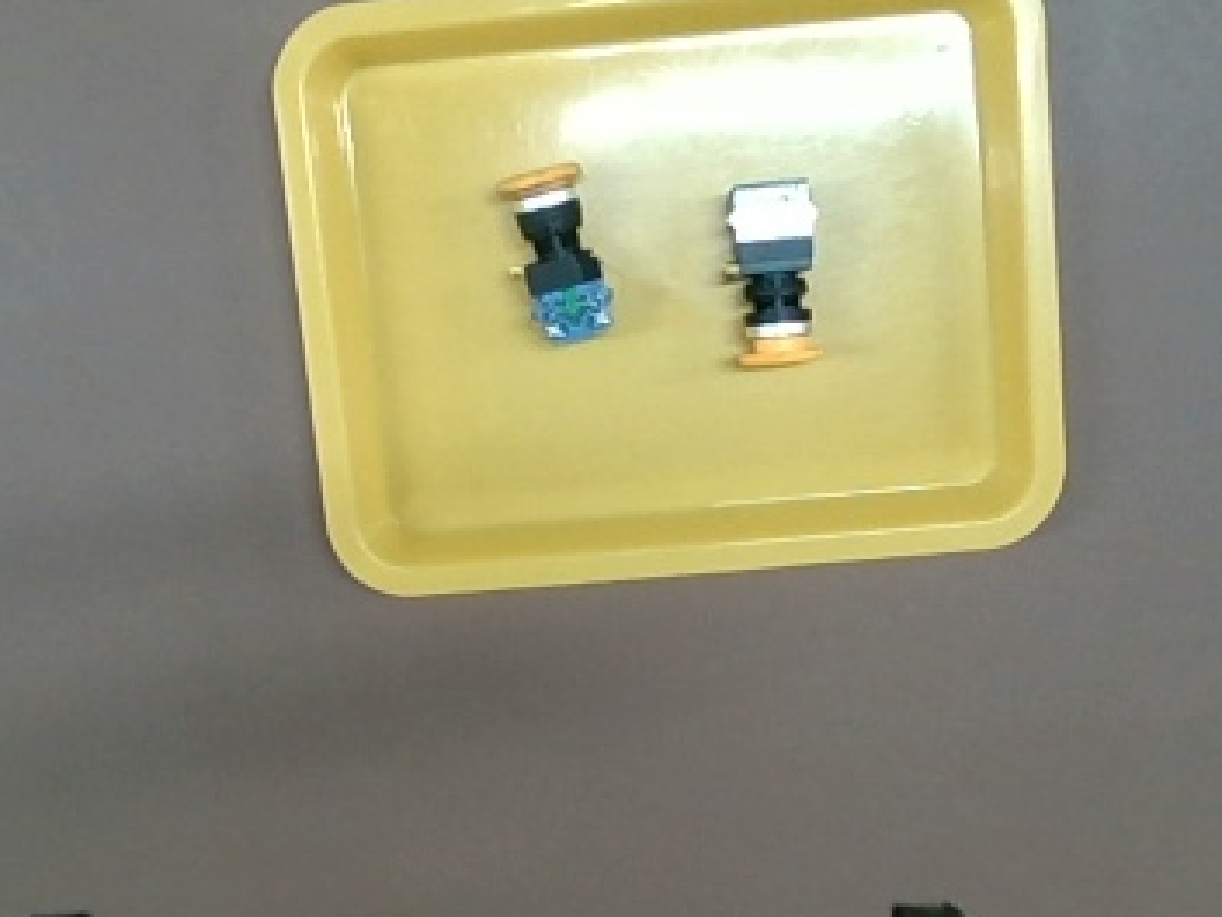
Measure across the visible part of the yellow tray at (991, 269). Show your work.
Actual size ~ 33.2 cm
Opposite edges: (300, 309), (1054, 237)
Size in the image = sqrt((1054 - 300)**2 + (309 - 237)**2) = 757 px
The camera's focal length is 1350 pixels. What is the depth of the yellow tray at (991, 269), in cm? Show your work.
Depth = focal length * actual size / size in the image = 1350 * 33.2 / 757 = 59.2 cm
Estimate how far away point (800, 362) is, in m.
0.62
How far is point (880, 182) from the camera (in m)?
0.61
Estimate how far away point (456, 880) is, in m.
0.67
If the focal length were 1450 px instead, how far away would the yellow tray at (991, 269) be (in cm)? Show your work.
Depth = focal length * actual size / size in the image = 1450 * 33.2 / 757 = 63.6 cm
